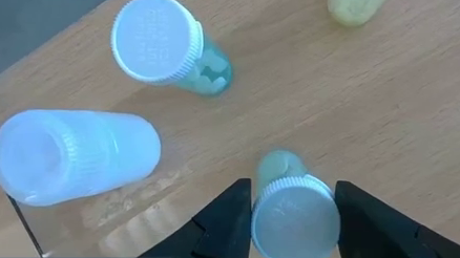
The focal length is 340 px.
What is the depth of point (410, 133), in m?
0.151
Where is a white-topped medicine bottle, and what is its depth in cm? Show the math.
Position in the image: (168, 55)
Endpoints: (141, 81), (200, 23)
Span in the image = sqrt((200 - 141)^2 + (81 - 23)^2) = 83 px
True span: about 2.5 cm
Distance = focal length * true span / span in the image = 340 * 2.5 / 83 = 10.2 cm
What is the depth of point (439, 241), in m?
0.064
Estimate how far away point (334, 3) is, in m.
0.140
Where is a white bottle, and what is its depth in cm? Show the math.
Position in the image: (69, 154)
Endpoints: (76, 110), (76, 197)
Span in the image = 197 - 110 = 87 px
True span: about 3.0 cm
Distance = focal length * true span / span in the image = 340 * 3.0 / 87 = 11.7 cm
